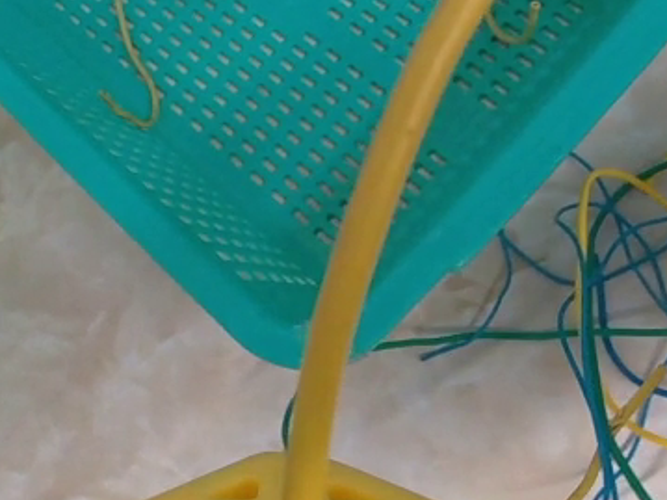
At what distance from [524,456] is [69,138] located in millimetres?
222

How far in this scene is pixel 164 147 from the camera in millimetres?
350

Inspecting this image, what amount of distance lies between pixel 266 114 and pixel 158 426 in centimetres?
16.0

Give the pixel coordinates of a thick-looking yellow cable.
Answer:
(450, 52)

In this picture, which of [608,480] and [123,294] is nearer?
[608,480]

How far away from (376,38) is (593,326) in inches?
6.70

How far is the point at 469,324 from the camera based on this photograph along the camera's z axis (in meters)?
0.327

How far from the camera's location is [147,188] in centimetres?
26.5

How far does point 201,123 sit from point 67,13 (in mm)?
113

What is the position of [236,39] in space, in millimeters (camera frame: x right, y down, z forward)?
(-51, -110, 378)

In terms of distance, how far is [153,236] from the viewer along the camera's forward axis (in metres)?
0.248

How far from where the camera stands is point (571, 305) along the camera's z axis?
32.1 cm

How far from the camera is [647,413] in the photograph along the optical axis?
0.306 m

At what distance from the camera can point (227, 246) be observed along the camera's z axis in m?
0.276

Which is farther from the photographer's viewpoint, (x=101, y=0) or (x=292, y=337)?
(x=101, y=0)

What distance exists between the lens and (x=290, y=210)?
0.351m

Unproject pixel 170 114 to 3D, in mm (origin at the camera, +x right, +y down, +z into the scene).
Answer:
(-85, -70, 373)

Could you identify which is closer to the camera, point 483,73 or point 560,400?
point 560,400

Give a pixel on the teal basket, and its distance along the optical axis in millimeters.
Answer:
(264,52), 376 millimeters
